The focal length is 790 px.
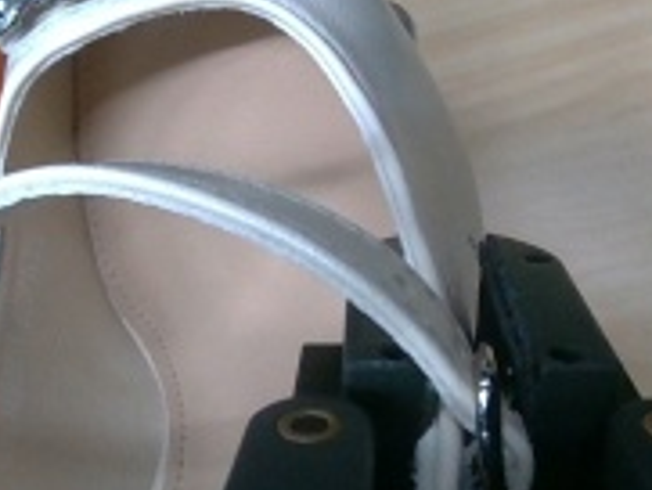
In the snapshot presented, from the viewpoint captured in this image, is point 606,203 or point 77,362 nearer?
point 77,362

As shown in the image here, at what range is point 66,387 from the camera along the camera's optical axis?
0.166 meters

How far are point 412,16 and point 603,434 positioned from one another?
277mm

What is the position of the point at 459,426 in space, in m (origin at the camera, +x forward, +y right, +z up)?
(0.084, 0.015, -0.020)

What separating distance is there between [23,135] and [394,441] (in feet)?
0.392

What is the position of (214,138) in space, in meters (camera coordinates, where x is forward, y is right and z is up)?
(0.170, -0.024, 0.023)

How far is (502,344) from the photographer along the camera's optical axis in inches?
3.45

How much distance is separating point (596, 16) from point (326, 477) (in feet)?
0.848

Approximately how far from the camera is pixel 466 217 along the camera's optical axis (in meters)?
0.130

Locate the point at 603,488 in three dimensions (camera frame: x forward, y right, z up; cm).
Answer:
(7.4, 2.7, -2.4)

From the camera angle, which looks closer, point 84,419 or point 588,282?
point 84,419

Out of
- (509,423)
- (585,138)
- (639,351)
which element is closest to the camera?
(509,423)

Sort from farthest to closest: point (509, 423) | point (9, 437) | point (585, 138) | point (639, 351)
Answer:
point (585, 138)
point (639, 351)
point (9, 437)
point (509, 423)

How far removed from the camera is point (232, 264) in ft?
0.534

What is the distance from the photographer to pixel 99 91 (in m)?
0.178

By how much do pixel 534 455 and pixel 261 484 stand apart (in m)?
0.028

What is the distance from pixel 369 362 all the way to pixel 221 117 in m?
0.098

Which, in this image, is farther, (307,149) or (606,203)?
(606,203)

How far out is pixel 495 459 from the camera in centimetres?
7.9

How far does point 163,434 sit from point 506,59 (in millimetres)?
199

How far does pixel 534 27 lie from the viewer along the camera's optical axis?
0.965ft

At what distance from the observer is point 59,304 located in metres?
0.168

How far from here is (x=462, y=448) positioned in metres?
0.083
